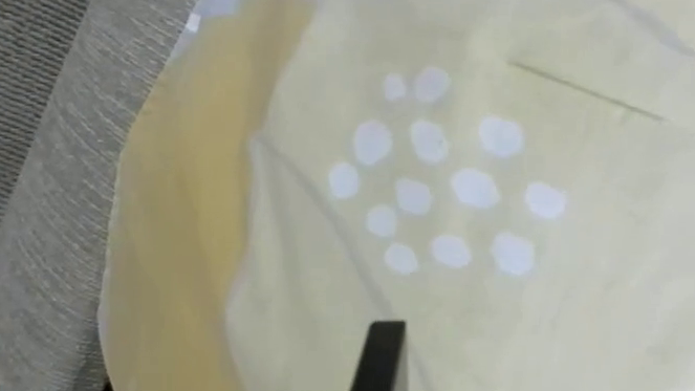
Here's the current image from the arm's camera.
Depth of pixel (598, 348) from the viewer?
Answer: ~24.4 centimetres
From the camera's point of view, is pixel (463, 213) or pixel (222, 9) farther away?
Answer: Pixel (222, 9)
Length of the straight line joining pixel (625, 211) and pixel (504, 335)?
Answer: ~5.5 centimetres
